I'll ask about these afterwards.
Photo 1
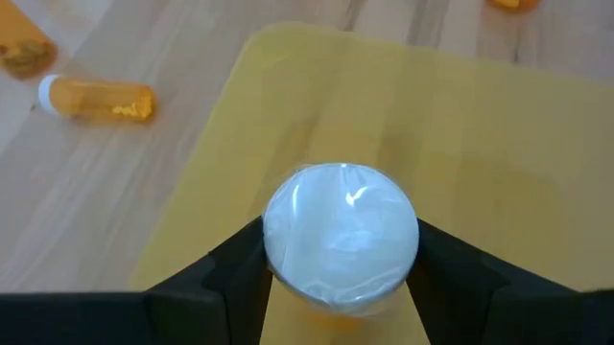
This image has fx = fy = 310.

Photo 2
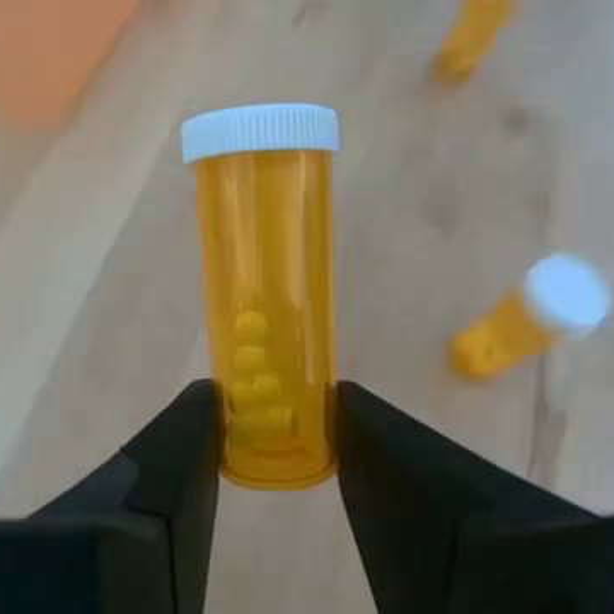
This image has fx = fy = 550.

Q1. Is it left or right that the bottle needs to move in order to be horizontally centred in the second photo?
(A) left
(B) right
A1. (A)

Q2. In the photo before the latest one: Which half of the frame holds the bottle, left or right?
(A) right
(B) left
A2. (B)

